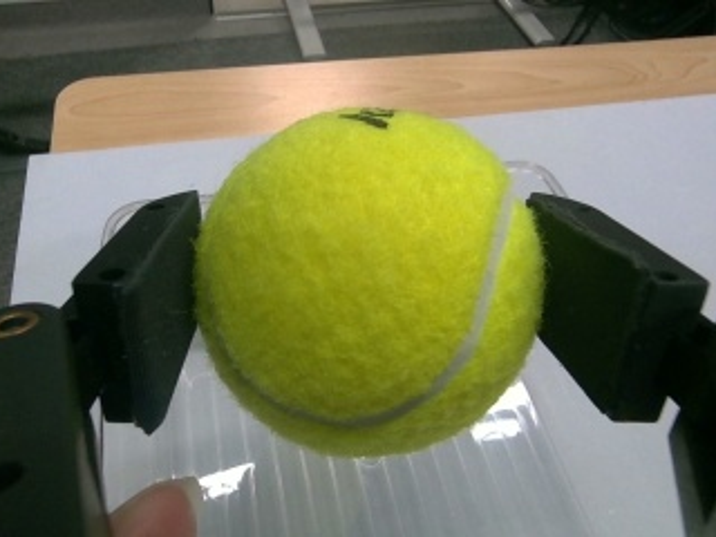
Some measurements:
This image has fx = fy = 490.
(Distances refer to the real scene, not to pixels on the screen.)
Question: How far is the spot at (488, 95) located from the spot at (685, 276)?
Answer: ~33.4cm

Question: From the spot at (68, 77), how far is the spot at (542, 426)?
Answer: ~155.5cm

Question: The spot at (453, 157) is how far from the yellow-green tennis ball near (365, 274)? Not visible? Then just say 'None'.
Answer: ~2.2cm

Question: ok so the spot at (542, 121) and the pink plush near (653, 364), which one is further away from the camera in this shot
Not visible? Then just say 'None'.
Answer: None

